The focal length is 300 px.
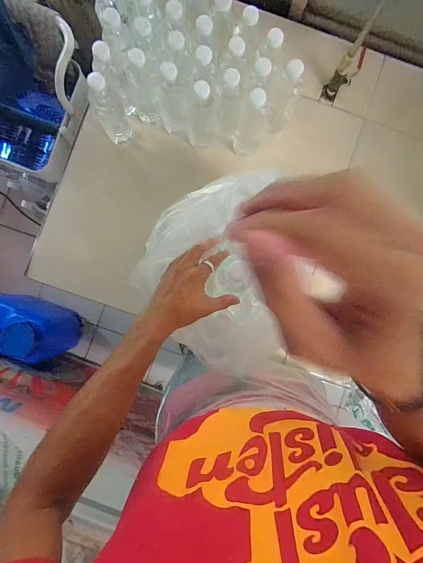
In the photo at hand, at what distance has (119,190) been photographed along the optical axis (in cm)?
70.6

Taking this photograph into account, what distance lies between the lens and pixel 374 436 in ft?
1.14

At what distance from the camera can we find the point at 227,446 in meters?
0.31

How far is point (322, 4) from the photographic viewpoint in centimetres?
66.7

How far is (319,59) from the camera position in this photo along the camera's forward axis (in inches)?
27.87

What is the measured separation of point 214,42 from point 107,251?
0.47m

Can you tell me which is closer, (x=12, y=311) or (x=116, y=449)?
(x=116, y=449)

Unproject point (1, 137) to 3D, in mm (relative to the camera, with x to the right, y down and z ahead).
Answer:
(-549, -376, 796)

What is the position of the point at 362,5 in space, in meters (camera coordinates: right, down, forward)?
(0.316, -0.577, 0.636)

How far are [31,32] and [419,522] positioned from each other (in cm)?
103.1

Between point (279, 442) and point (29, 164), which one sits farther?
point (29, 164)

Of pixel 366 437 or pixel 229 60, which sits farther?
pixel 229 60

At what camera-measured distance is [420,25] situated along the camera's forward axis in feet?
2.11

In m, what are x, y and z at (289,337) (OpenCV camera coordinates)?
(0.038, 0.027, 0.149)

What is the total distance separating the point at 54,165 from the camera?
78.5 centimetres

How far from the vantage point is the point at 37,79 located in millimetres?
762

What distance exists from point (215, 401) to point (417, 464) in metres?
0.23

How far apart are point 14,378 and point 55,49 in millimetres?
914

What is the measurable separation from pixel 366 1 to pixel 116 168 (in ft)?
2.06

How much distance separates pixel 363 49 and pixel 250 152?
333 millimetres

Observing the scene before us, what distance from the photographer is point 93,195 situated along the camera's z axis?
0.69 meters

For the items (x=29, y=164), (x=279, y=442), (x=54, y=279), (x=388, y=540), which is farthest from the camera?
(x=29, y=164)

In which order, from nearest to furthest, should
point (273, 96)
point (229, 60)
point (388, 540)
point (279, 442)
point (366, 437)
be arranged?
point (388, 540)
point (279, 442)
point (366, 437)
point (229, 60)
point (273, 96)
